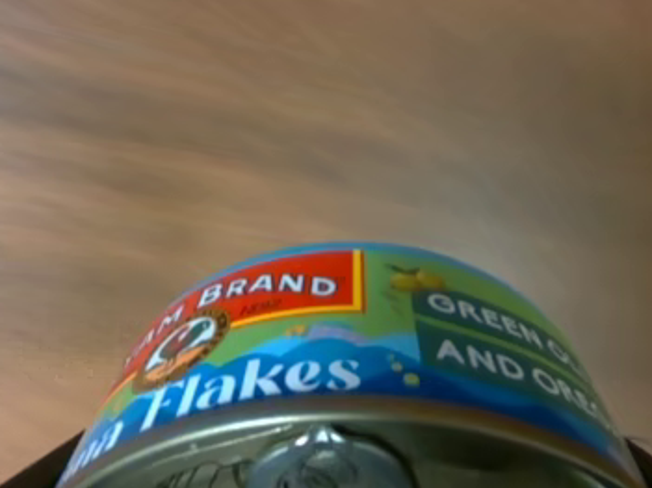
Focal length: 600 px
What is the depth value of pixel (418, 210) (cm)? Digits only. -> 17.4
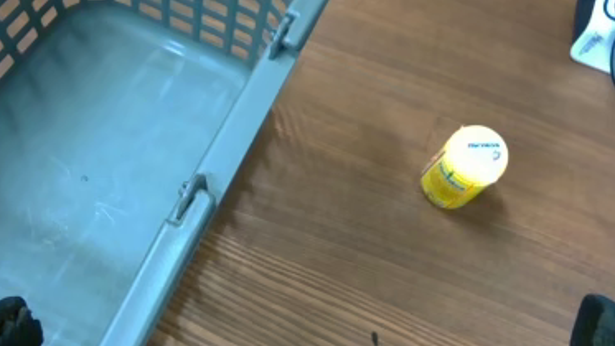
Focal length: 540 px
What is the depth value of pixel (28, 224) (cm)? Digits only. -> 45.9
